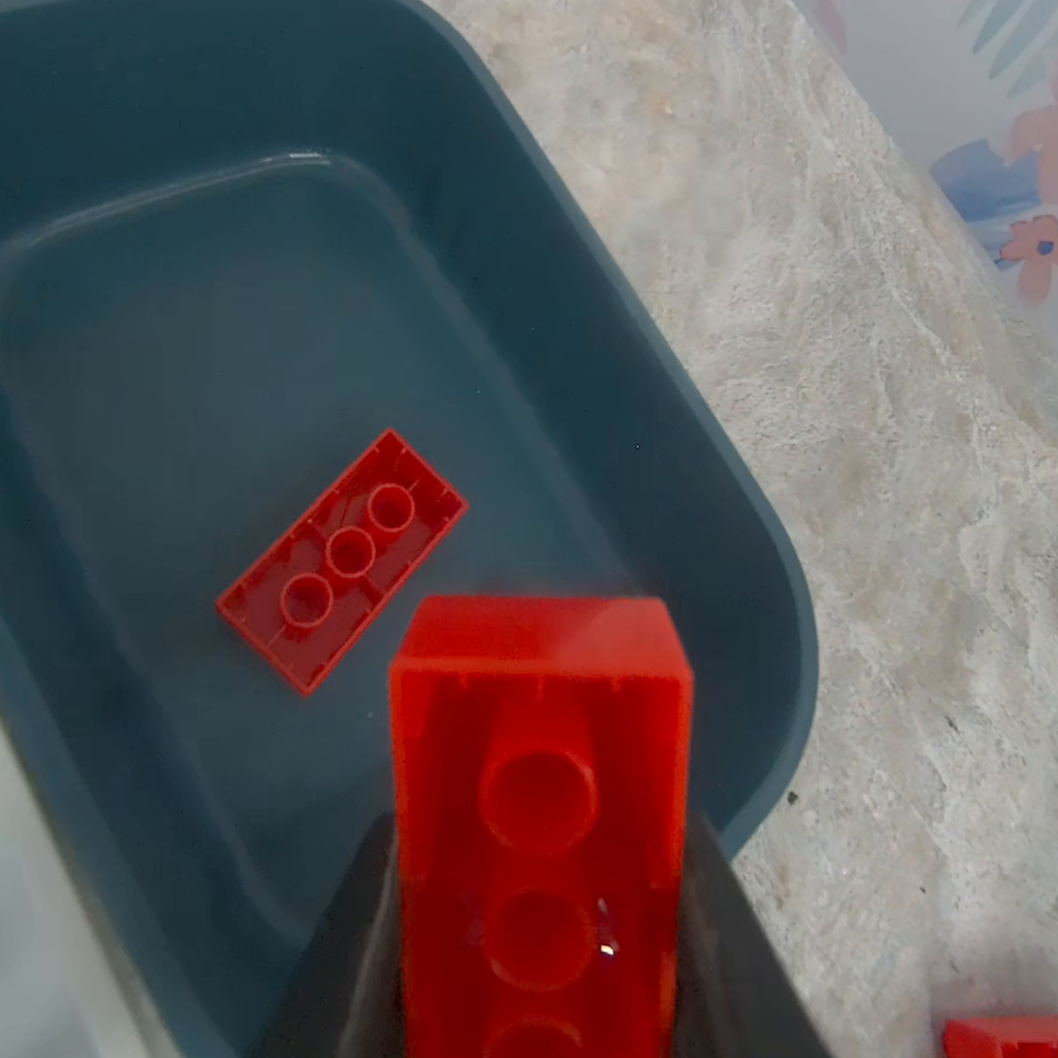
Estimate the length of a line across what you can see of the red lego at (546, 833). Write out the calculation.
True size ≈ 3.1 cm
Opposite edges: (398, 833), (683, 833)
Size in pixels = 683 − 398 = 285 px
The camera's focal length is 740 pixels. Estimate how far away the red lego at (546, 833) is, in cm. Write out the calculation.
Depth = focal length × true size ÷ size in pixels = 740 × 3.1 ÷ 285 = 8.0 cm
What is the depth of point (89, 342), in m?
0.212
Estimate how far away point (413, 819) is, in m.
0.081
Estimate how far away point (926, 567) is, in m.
0.299
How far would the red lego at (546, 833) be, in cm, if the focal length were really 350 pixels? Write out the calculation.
Depth = focal length × true size ÷ size in pixels = 350 × 3.1 ÷ 285 = 3.8 cm
